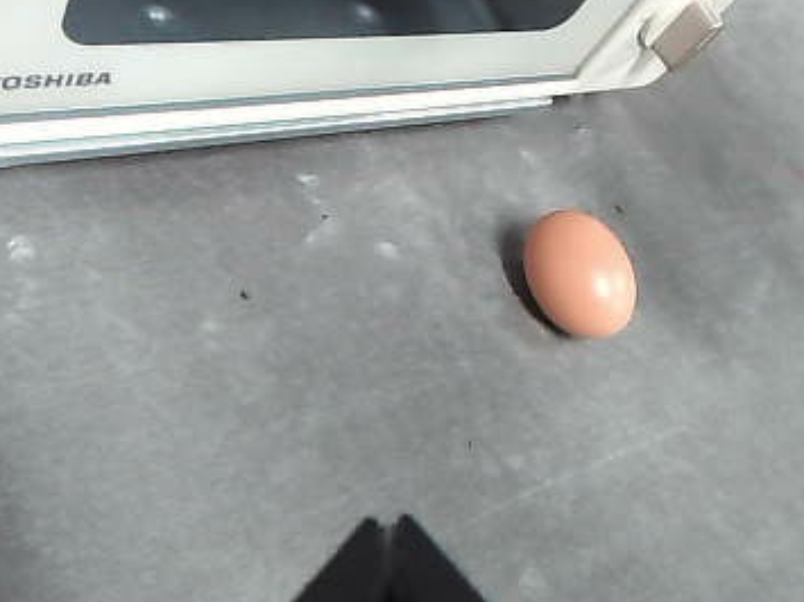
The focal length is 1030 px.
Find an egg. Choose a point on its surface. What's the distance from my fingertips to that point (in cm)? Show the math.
Where the fingertips would meet: pixel (399, 544), depth ≈ 12.3 cm
Egg: pixel (578, 261), depth ≈ 43.4 cm
Forward = object depth − fingertip depth = 43.4 − 12.3 = 31.1 cm
Right of the fingertips ≈ 7.8 cm
Down from the fingertips ≈ -4.5 cm
Distance = √(forward² + right² + down²) = √(31.1² + 7.8² + (-4.5)²) = 32.4 cm
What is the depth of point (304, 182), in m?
0.43
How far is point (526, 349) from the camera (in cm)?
43.8
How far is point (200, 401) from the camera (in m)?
0.35
